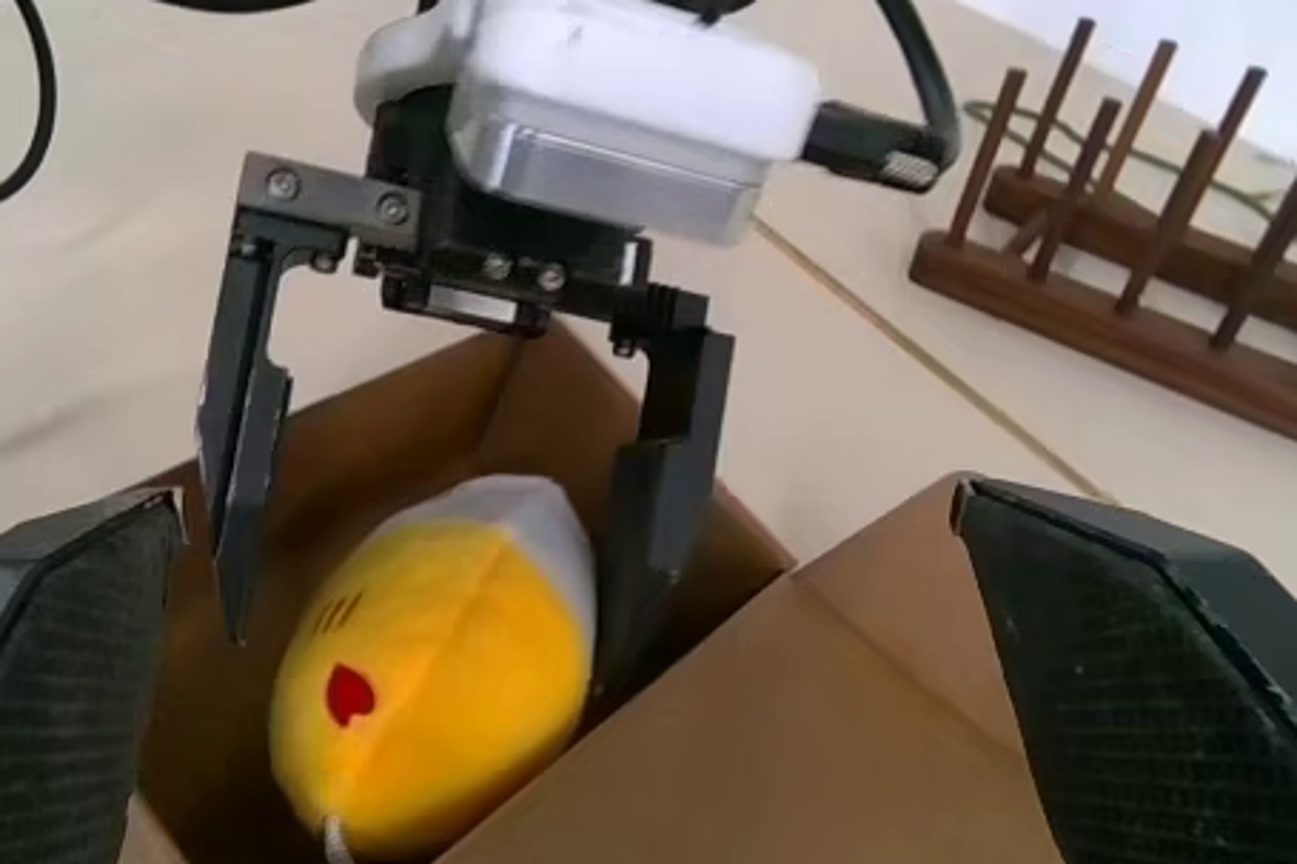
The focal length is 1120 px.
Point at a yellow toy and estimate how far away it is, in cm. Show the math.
Position in the image: (434, 677)
Edges: (287, 791), (587, 545)
Apparent span = sqrt((587 - 287)^2 + (791 - 545)^2) = 388 px
Actual span: about 7.6 cm
Distance from the camera = focal length * actual span / apparent span = 1120 * 7.6 / 388 = 21.9 cm
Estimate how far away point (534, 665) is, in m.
0.21
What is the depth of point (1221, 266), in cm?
49.0
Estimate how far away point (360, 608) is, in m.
0.21
